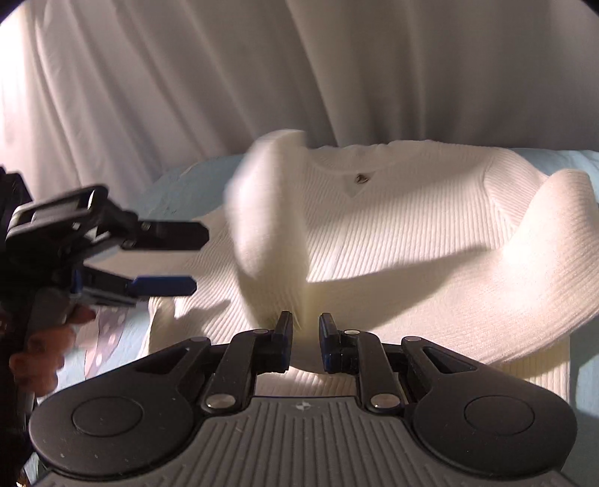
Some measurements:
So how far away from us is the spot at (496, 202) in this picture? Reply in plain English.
Somewhere near 17.7 cm.
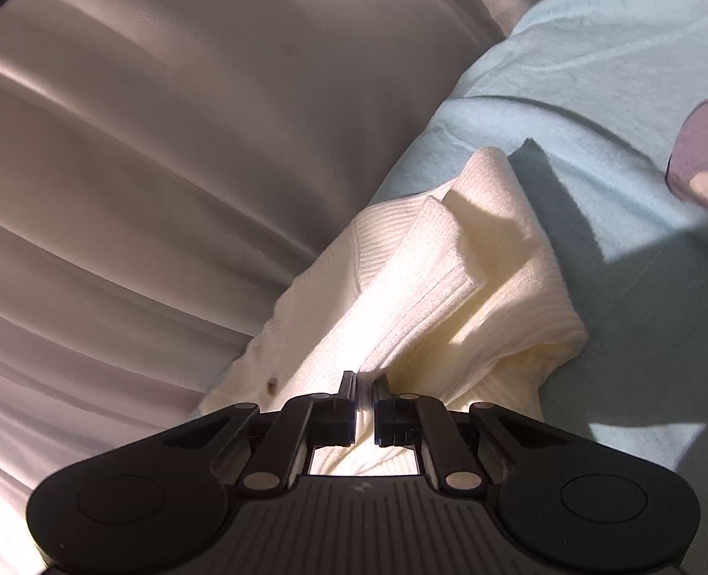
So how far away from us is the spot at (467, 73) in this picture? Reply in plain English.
Somewhere near 21.9 cm.
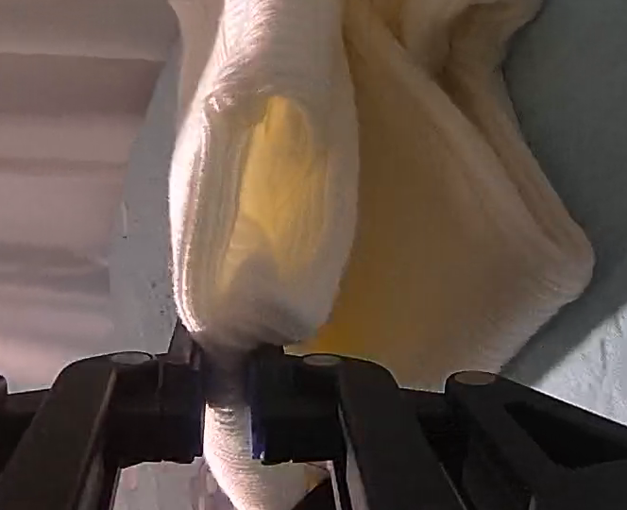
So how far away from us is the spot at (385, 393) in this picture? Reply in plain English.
Somewhere near 9.0 cm.
